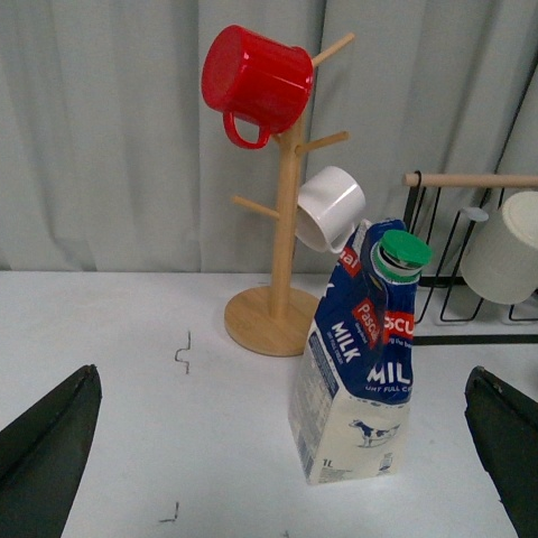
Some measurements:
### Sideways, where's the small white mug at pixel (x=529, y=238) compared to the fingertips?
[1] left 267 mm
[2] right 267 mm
2

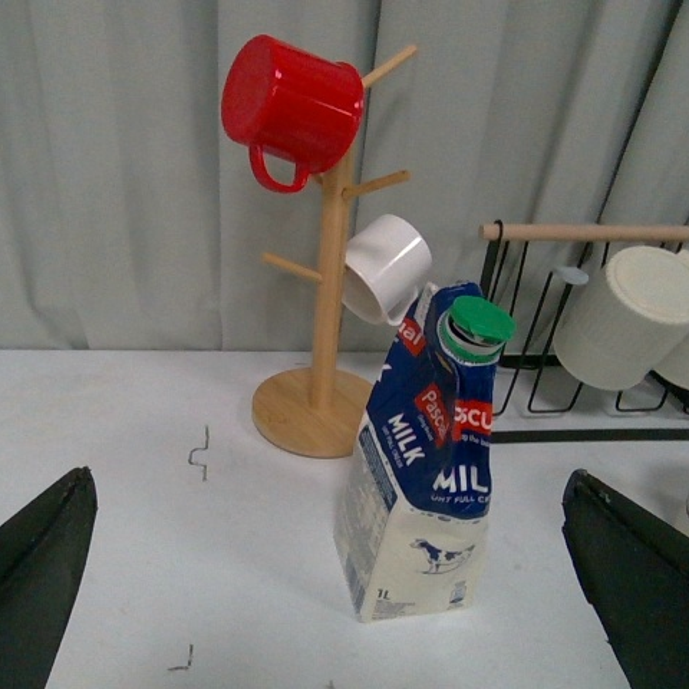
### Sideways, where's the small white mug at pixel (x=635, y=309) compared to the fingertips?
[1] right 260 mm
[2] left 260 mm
1

